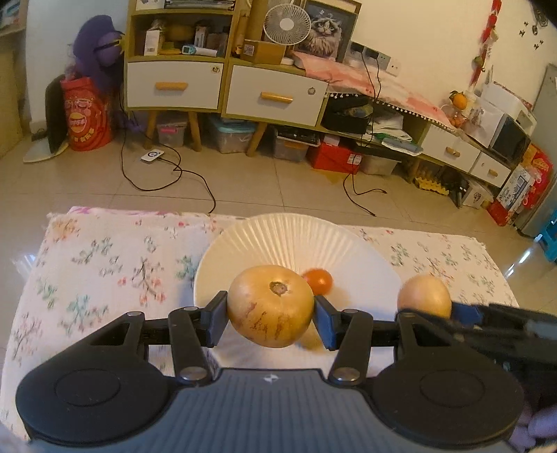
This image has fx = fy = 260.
Q1. Give a pixel on a yellow-framed cabinet, and its distance along the optical axis in centimetres.
A1. <219, 87>, 80.4 centimeters

Q2. Point to a tiled floor, then give the depth in centimetres.
A2. <278, 188>, 95.2 centimeters

Q3. I'm wondering how far the small fan at <287, 24> is from the point at <120, 145>. I need it in centimetres. Use a full sentence.
A3. Measured in 3D, the distance from the point at <120, 145> to the small fan at <287, 24> is 86.1 centimeters.

